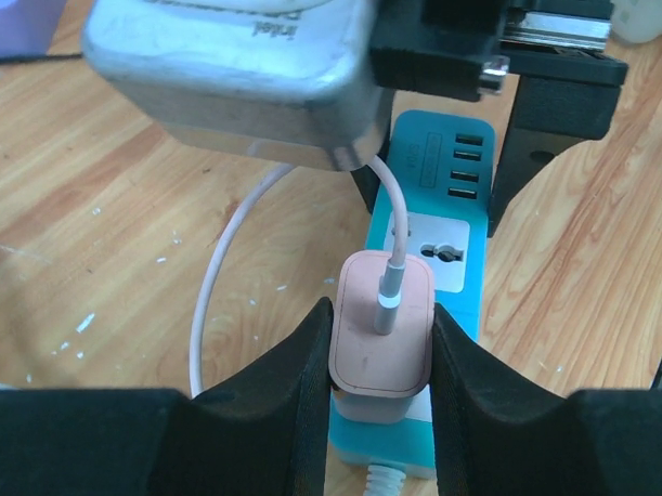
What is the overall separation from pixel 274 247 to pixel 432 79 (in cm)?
16.6

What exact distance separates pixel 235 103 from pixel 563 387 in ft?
0.62

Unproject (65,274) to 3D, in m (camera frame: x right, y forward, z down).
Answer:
(-0.111, 0.212, 0.011)

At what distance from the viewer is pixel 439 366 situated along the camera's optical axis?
4.57 inches

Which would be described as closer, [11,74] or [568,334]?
[568,334]

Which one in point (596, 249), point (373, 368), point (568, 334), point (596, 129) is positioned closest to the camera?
point (596, 129)

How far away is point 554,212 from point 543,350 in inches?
3.11

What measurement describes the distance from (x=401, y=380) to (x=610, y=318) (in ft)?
0.48

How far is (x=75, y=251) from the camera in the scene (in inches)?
8.56

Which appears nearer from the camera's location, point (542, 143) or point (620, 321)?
point (542, 143)

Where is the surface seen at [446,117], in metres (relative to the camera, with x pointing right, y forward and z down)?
(0.055, 0.218, -0.062)

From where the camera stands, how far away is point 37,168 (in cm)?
23.8

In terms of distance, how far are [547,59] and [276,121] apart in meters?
0.07

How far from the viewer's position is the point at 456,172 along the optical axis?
0.20 meters

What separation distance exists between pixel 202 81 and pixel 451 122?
0.569ft

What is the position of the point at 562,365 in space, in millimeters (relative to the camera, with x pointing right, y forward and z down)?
(104, 198, 53)

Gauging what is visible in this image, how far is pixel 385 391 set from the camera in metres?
0.12

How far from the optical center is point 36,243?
21.9 centimetres

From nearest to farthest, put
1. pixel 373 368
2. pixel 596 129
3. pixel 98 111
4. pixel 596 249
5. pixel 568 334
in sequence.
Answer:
pixel 596 129 → pixel 373 368 → pixel 568 334 → pixel 596 249 → pixel 98 111

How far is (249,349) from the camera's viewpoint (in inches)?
7.80

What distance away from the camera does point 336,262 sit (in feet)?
0.72

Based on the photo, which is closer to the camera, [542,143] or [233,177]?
[542,143]

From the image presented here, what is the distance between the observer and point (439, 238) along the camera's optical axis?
187 millimetres
